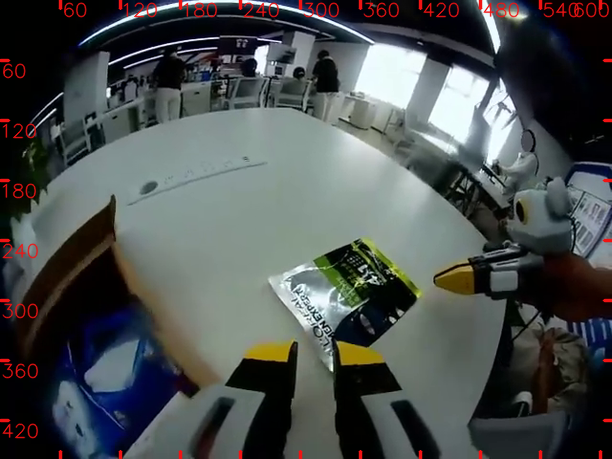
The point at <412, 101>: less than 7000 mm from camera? Yes.
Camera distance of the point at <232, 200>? 292 mm, roughly.
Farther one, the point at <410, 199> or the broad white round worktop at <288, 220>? The point at <410, 199>, I'd say.
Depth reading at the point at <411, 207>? Depth: 411 mm.
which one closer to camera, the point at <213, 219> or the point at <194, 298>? The point at <194, 298> is nearer the lens.
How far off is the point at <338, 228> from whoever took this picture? 301 mm or so.
